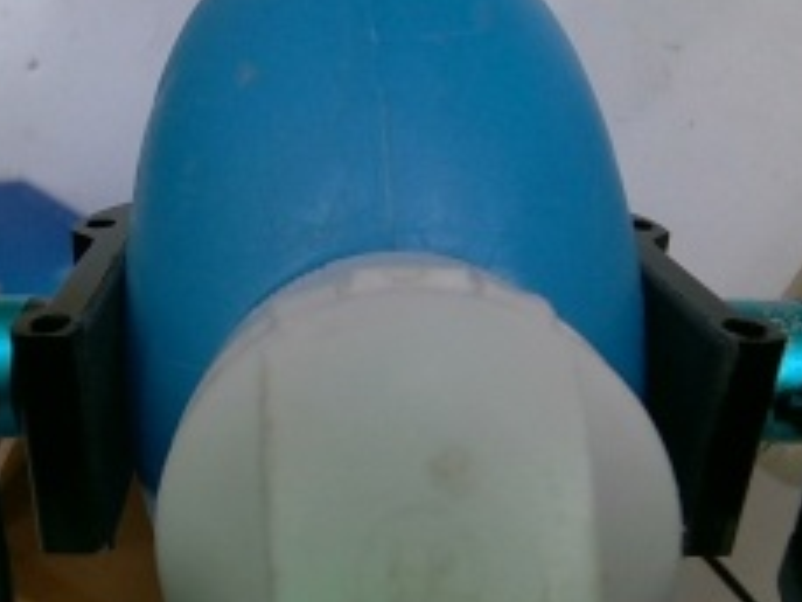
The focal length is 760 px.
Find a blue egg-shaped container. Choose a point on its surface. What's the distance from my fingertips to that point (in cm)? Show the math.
Where the fingertips would meet: pixel (359, 292), depth: about 11.4 cm
Blue egg-shaped container: pixel (379, 124), depth: about 8.2 cm
Forward = object depth - fingertip depth = 8.2 - 11.4 = -3.2 cm
Right of the fingertips: about 0.0 cm
Down from the fingertips: about -2.0 cm
Distance = sqrt(forward^2 + right^2 + down^2) = sqrt((-3.2)^2 + 0.0^2 + (-2.0)^2) = 3.8 cm
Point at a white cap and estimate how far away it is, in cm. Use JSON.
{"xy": [422, 512], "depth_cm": 5.4}
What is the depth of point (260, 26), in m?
0.09
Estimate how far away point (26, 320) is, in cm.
8.1
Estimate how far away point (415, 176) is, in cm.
8.0
